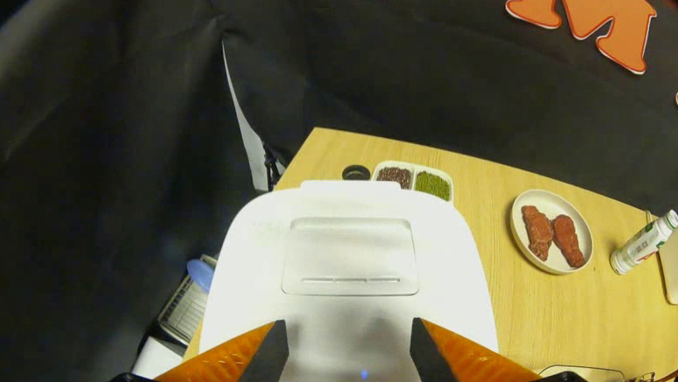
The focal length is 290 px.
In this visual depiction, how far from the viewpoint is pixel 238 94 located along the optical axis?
0.805m

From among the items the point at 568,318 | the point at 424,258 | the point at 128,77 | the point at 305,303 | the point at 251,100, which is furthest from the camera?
the point at 251,100

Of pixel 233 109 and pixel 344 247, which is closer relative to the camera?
pixel 344 247

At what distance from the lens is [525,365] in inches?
10.82

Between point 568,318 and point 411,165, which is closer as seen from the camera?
point 568,318

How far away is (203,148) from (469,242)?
0.797 meters

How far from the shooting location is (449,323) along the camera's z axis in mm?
176

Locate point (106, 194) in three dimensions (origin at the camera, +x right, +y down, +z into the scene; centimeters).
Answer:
(-50.6, -0.7, 45.8)

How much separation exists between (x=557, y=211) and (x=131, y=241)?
100.9cm

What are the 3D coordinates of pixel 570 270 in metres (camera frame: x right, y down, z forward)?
(0.431, 0.154, 0.370)

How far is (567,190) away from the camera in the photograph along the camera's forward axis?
53.4 cm

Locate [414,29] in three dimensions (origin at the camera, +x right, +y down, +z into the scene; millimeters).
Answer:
(150, -382, 475)

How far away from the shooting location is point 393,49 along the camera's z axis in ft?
1.751

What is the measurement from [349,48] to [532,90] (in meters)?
0.416

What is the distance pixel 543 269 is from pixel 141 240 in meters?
0.915

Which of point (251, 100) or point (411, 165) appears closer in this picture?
point (411, 165)

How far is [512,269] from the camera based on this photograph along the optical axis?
40.1 cm

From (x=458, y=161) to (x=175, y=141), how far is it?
0.714 m

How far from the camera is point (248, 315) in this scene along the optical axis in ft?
0.601

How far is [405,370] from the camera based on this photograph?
15.3 centimetres

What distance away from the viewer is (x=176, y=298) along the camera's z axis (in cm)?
84.8

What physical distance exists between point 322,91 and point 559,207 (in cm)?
65.8

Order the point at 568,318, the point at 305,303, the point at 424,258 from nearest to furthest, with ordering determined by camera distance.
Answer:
the point at 305,303
the point at 424,258
the point at 568,318
